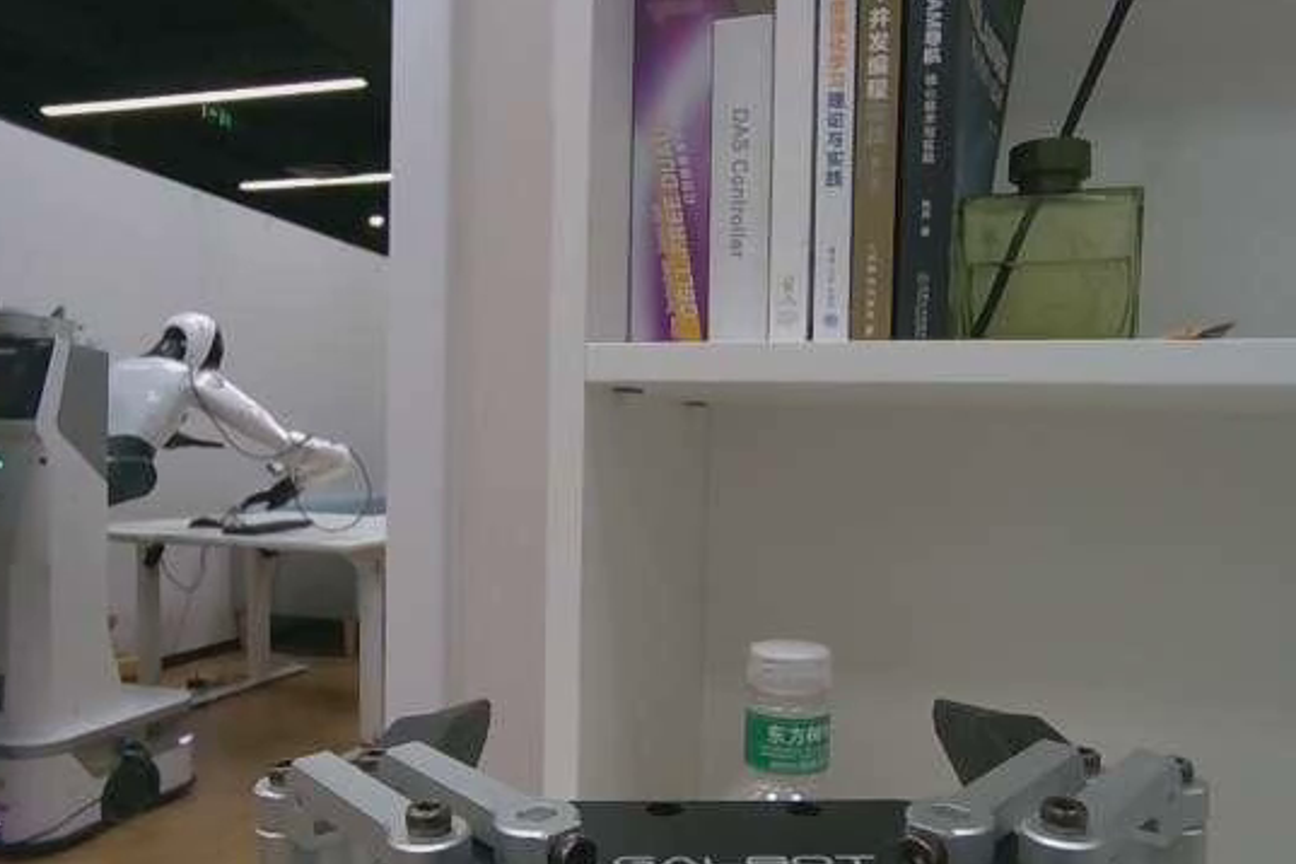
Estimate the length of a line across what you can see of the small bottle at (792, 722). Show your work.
Real span ≈ 4.1 cm
Edges: (743, 718), (830, 725)
Span in the image = sqrt((830 - 743)^2 + (725 - 718)^2) = 87 px
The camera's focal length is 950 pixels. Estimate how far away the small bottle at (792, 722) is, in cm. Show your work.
Distance from the camera = focal length * real span / span in the image = 950 * 4.1 / 87 = 44.8 cm
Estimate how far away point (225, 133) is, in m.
6.267
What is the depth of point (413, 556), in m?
0.730
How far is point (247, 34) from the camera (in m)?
5.771
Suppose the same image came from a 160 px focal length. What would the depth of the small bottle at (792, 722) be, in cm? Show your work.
Distance from the camera = focal length * real span / span in the image = 160 * 4.1 / 87 = 7.5 cm
